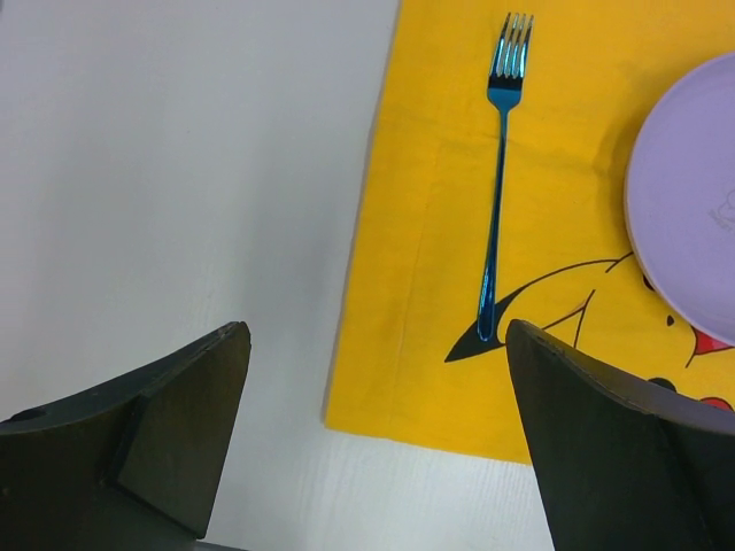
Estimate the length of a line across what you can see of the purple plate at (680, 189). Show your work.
True size ≈ 15.2 cm
Edges: (680, 80), (680, 313)
Size in pixels = 313 − 80 = 233 px
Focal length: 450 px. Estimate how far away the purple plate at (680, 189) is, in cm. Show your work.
Distance from the camera = focal length × true size ÷ size in pixels = 450 × 15.2 ÷ 233 = 29.4 cm
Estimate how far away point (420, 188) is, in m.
0.300
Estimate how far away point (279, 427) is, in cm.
29.3
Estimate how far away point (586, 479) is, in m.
0.093
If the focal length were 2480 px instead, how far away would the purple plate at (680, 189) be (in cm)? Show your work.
Distance from the camera = focal length × true size ÷ size in pixels = 2480 × 15.2 ÷ 233 = 161.8 cm
